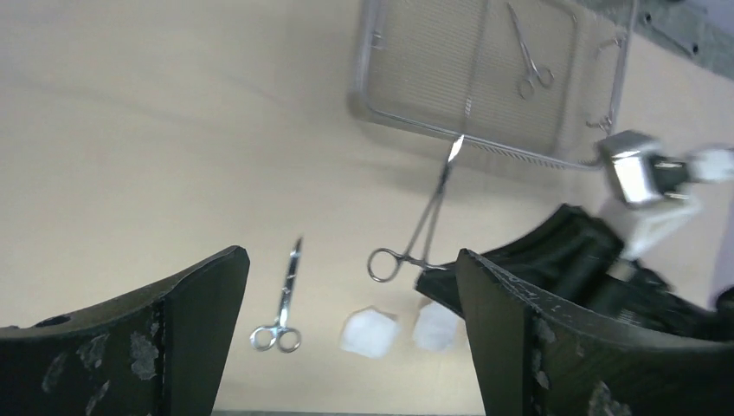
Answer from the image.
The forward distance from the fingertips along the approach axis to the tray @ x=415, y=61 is 35 centimetres.
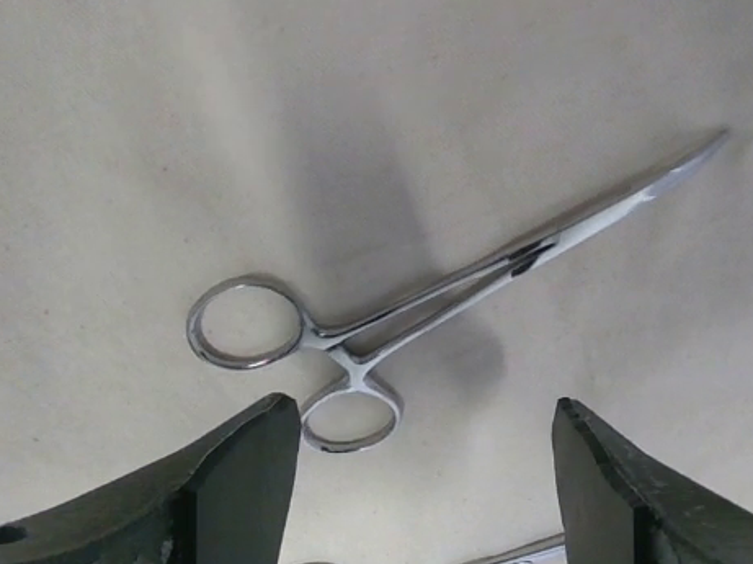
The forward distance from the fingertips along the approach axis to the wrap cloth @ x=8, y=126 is 3 centimetres.
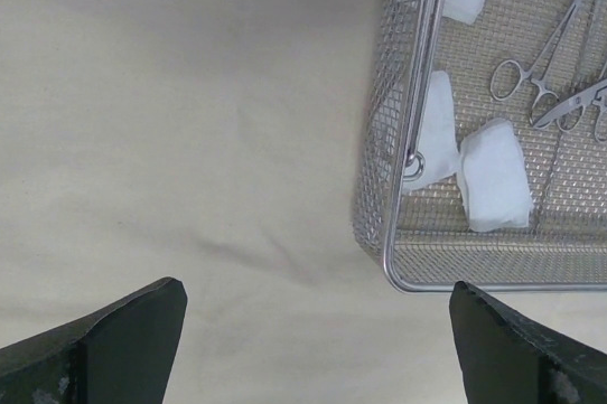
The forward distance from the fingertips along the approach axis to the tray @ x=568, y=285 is 10 centimetres.
